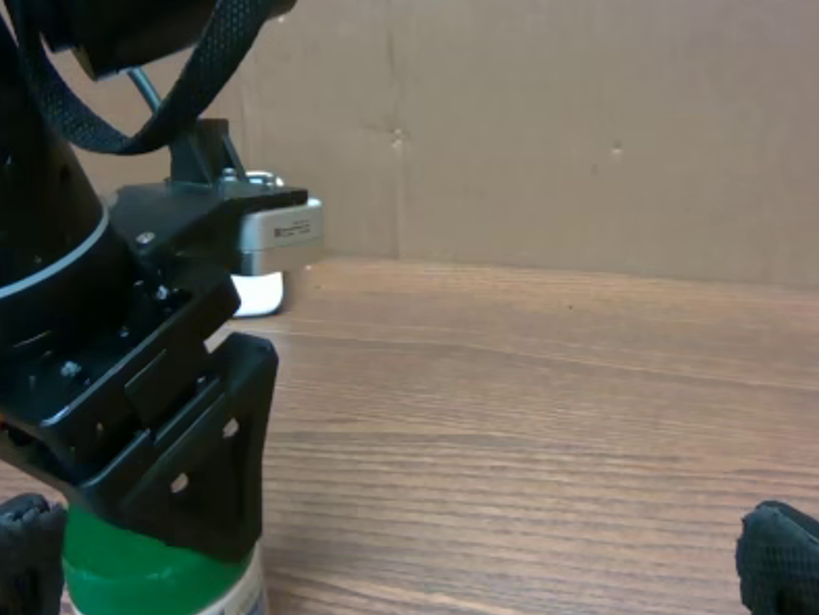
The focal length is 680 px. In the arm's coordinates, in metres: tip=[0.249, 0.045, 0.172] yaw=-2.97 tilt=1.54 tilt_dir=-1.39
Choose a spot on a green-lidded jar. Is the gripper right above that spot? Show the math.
Green-lidded jar: pixel (167, 603)
Where the gripper would land: below the picture
Offset right in the picture ≈ -0.084 m
Offset up in the picture ≈ 0.078 m
Picture right, in the arm's axes = (cos(yaw), sin(yaw)) = (cos(-2.97), sin(-2.97)) = (-0.985, -0.171)
Picture up, in the arm's axes = (-sin(yaw), cos(yaw)) = (0.171, -0.985)
Move = offset right × picture right + offset up × picture up = -0.084 × (-0.985, -0.171) + 0.078 × (0.171, -0.985) = (0.096, -0.062) m
Target = tip + move = (0.249, 0.045) + (0.096, -0.062) = (0.345, -0.017) m
Length of the move = √(0.096² + (-0.062)²) = 0.114 m
Lined up (within 0.02 m)? 0.114 ≥ 0.02, so no
